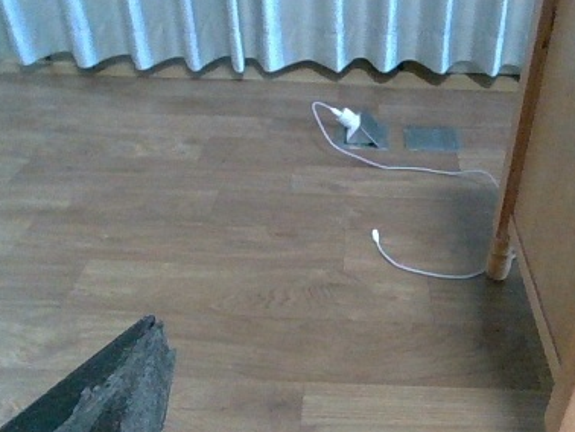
Prompt: Which is farther from the spot the photo was taken from, pixel (444,289) or pixel (40,127)?
Response: Pixel (40,127)

Prompt: Which is farther from the spot the photo was taken from, pixel (192,98) or pixel (52,250)?
Response: Pixel (192,98)

Prompt: Which is farther from the spot the photo was taken from, pixel (470,55) or pixel (393,215)?
Response: Pixel (470,55)

Prompt: What's the straight distance from pixel (52,250) over to pixel (454,95)? No need to be exact.
Response: 1.1 m

Prompt: Distance of pixel (454,95) from the lens? No need to be exact.
Response: 1.6 m

Prompt: From pixel (393,215), how far is pixel (40,127)? No need to be exact.
Response: 0.9 m

